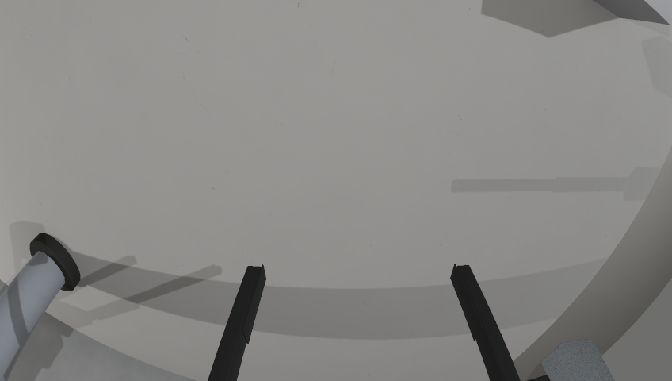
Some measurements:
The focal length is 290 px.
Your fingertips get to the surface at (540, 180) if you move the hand seventeen centimetres right, one centimetre up and ten centimetres forward.
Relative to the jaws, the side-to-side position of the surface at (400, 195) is four centimetres right.
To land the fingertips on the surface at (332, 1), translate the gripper two centimetres left, thirteen centimetres up and nine centimetres forward.
